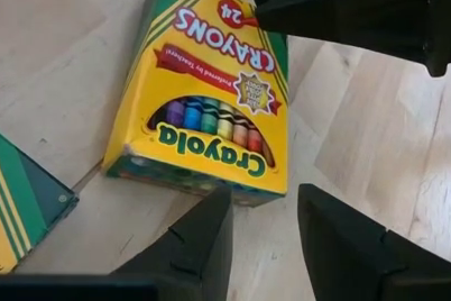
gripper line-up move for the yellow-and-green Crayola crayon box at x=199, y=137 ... 2.5 cm to the left, then 0.5 cm up.
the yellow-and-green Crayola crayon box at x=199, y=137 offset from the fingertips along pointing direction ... 3.9 cm.
